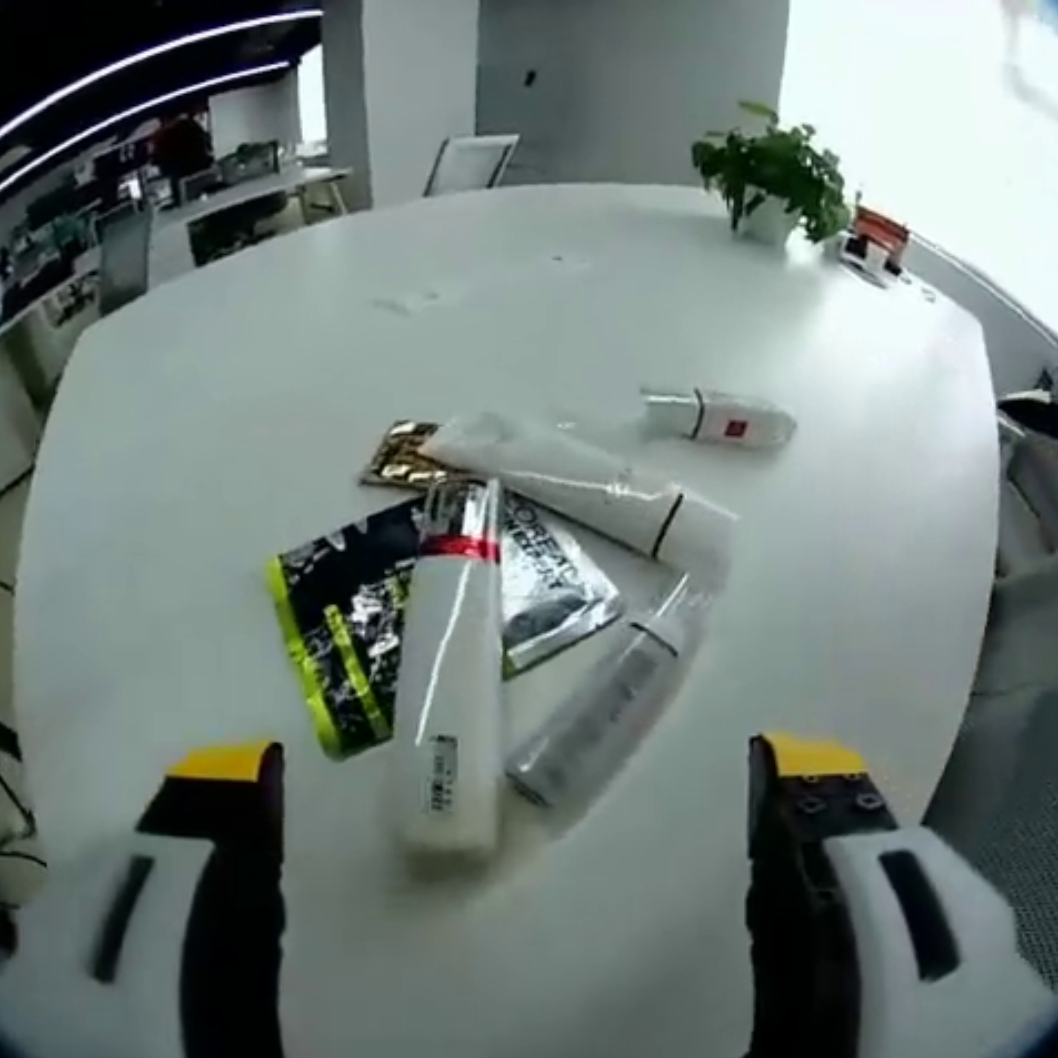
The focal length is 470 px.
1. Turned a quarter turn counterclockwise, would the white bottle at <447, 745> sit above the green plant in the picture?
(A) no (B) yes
A
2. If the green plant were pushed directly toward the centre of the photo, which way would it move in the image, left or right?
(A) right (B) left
B
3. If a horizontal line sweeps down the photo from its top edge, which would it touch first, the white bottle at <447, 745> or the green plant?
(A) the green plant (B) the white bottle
A
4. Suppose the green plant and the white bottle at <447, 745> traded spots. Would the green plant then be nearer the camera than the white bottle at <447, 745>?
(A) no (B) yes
B
